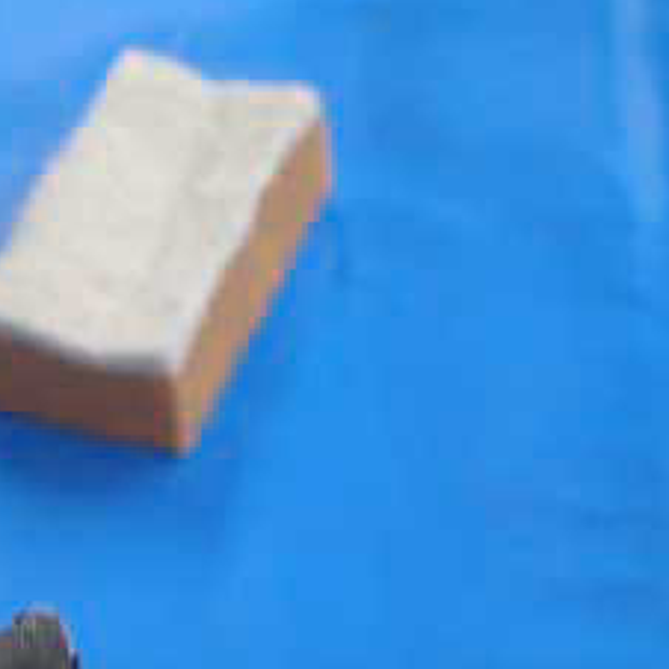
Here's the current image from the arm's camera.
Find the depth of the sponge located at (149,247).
17.6 in
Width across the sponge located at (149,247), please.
2.5 in
